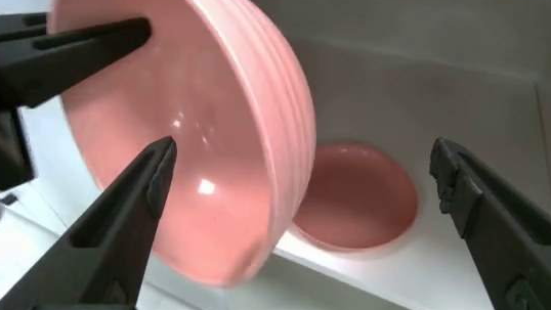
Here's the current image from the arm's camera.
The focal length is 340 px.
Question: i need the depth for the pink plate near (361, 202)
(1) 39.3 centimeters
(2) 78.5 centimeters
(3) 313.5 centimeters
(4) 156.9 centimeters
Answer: 1

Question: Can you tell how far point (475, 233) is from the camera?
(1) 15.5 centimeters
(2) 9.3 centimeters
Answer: 2

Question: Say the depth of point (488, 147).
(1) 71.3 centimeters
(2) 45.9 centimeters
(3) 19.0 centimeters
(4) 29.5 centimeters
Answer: 2

